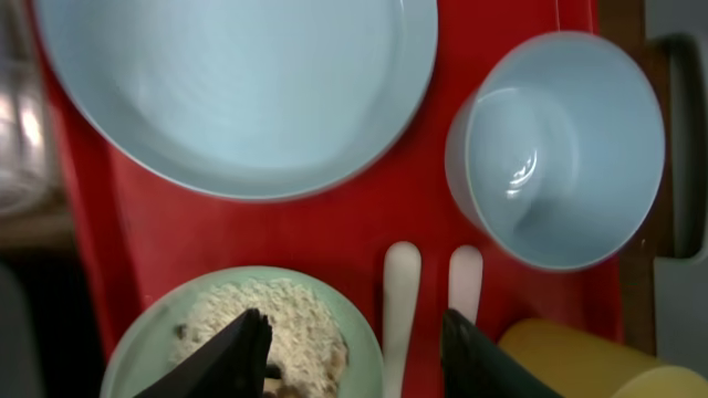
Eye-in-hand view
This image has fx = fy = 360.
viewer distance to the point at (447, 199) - 22 centimetres
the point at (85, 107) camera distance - 16 centimetres
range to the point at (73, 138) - 17 centimetres
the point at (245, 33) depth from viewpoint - 19 centimetres
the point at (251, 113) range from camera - 19 centimetres
